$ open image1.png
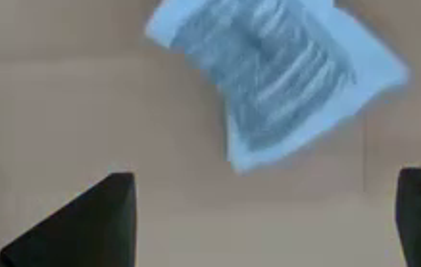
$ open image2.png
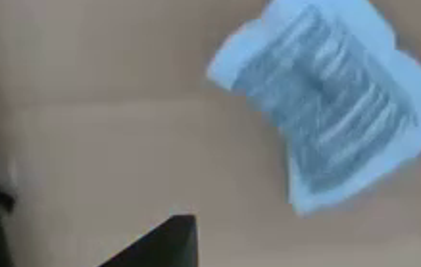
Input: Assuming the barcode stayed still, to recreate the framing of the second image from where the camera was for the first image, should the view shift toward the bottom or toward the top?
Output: Toward the top
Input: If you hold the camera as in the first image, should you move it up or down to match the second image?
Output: Up
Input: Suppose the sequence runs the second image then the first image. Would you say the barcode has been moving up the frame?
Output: Yes
